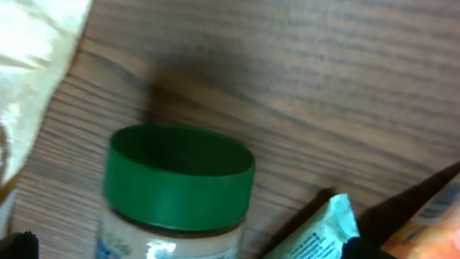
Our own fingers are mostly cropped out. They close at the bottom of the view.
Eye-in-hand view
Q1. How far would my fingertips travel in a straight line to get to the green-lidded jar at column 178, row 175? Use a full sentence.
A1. The straight-line distance between the gripper tips and the green-lidded jar at column 178, row 175 is 4.6cm.

